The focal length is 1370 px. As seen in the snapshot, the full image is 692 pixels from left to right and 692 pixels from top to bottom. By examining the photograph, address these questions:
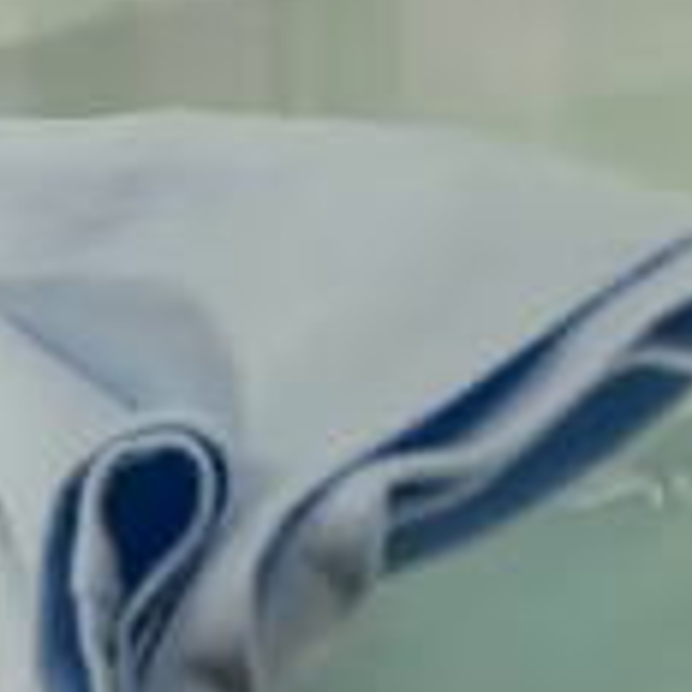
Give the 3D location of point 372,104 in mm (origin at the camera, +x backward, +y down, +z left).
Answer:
(-360, -61, -6)

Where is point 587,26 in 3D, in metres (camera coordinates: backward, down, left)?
(-0.339, -0.074, -0.055)

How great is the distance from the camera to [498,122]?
1.143 feet

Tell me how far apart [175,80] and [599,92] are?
0.376ft

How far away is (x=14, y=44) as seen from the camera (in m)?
0.401

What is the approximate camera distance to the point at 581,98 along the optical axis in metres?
0.341

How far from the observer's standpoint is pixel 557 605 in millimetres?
343

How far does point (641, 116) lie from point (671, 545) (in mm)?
100

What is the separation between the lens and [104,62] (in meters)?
0.390

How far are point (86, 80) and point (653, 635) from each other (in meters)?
0.214

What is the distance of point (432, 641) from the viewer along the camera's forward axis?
355 millimetres

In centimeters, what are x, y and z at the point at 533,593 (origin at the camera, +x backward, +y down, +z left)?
(-34.6, 6.2, -4.6)

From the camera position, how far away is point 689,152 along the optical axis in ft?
1.089

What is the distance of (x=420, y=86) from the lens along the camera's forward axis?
1.165 feet

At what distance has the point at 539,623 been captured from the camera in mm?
344
